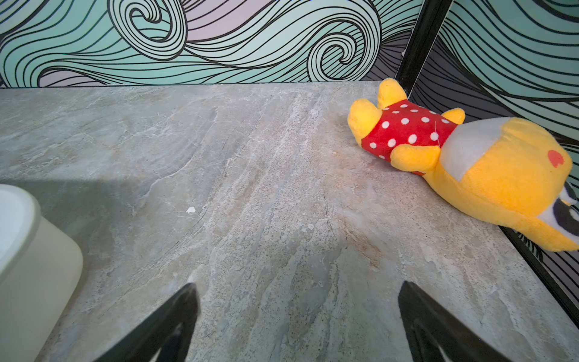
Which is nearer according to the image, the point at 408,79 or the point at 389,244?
the point at 389,244

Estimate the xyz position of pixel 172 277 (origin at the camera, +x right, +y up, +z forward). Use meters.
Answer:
(-0.098, -0.074, 0.165)

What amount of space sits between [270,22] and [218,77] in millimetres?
139

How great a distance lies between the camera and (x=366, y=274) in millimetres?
180

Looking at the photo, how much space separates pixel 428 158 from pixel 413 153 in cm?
1.5

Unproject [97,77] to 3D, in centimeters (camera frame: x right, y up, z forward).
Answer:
(-34.3, 16.5, 35.4)

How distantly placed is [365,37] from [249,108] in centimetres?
27.0

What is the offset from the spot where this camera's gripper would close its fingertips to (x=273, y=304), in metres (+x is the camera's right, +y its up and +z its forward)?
(-0.017, -0.042, 0.065)

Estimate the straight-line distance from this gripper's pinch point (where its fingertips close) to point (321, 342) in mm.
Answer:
83

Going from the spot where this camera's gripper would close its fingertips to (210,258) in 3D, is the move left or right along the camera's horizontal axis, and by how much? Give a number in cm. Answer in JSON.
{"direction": "left", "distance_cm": 7.3}

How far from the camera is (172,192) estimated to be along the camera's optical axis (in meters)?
0.217

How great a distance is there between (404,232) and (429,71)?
32.1 centimetres

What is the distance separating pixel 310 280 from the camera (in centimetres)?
17.4

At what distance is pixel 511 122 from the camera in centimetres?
18.8

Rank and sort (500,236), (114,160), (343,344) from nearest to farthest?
(343,344) → (500,236) → (114,160)

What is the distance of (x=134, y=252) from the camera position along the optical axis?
17.3 centimetres

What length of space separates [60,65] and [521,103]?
0.720 m

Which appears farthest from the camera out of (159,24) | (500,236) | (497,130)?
(159,24)

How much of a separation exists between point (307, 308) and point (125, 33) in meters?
0.487

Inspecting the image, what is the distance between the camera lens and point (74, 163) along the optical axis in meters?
0.232

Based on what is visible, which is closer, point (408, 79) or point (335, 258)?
point (335, 258)

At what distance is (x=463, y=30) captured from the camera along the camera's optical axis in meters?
0.315

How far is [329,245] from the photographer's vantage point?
0.638 ft

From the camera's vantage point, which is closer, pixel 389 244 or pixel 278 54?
pixel 389 244

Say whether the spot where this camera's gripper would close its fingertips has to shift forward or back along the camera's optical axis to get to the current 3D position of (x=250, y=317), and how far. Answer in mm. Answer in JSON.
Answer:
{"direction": "forward", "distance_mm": 59}

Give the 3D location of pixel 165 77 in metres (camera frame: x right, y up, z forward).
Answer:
(-0.253, 0.186, 0.399)

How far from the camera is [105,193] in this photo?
0.209 meters
